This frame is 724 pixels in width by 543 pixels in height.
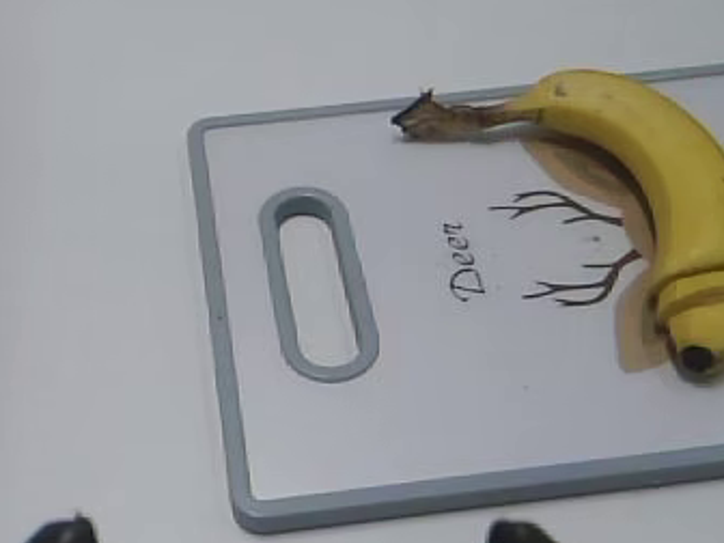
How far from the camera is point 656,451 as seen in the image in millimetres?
406

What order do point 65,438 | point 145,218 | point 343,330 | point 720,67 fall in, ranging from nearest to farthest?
point 65,438, point 343,330, point 145,218, point 720,67

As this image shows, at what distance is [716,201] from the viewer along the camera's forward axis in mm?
453

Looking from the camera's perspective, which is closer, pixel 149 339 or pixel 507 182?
pixel 149 339

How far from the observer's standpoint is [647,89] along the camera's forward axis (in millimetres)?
499

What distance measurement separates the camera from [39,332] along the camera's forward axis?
43.4 centimetres

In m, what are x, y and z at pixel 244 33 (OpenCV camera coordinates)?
(-0.064, -0.130, 0.581)

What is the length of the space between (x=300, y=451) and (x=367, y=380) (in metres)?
0.043

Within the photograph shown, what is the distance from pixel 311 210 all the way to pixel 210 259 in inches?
2.12

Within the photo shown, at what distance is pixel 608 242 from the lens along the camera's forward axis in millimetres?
476

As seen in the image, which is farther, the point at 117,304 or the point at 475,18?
the point at 475,18

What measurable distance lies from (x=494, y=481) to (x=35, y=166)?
267mm

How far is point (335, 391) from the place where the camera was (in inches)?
16.43

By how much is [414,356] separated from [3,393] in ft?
0.546

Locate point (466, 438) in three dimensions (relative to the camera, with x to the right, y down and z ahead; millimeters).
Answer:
(40, 64, 404)

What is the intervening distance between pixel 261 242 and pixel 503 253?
106 mm

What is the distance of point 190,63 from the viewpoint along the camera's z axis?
56.2cm

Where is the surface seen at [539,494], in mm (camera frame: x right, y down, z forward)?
(65, 82, 395)

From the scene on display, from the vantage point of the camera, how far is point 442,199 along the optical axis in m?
0.492

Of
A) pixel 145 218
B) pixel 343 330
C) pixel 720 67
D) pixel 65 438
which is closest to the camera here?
pixel 65 438

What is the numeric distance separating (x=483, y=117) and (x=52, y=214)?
20.7 cm

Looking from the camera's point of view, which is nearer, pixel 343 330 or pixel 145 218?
pixel 343 330

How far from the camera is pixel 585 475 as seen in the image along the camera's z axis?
0.397 metres
